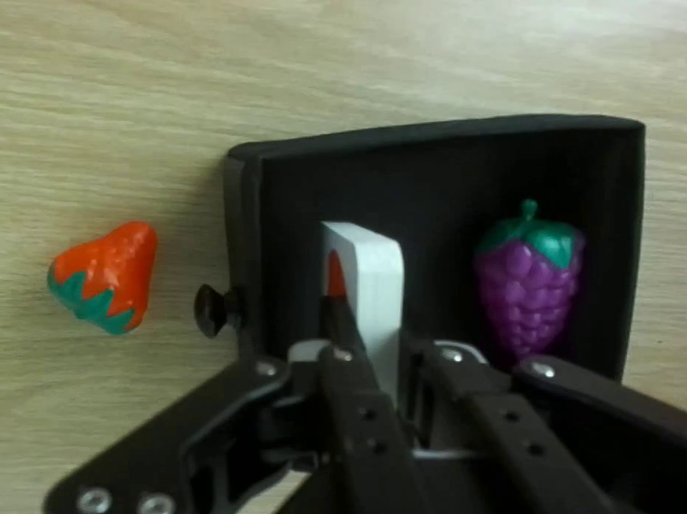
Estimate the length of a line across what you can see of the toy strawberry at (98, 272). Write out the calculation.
Real size ≈ 4.1 cm
Edge pixels: (50, 265), (150, 281)
Size in pixels = sqrt((150 - 50)^2 + (281 - 265)^2) = 101 px
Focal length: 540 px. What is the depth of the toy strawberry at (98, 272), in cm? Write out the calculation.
Depth = focal length * real size / size in pixels = 540 * 4.1 / 101 = 21.9 cm
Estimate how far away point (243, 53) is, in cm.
24.2
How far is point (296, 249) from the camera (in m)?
0.263
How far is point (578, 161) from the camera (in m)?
0.245
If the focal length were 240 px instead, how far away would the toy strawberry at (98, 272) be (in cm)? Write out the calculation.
Depth = focal length * real size / size in pixels = 240 * 4.1 / 101 = 9.7 cm
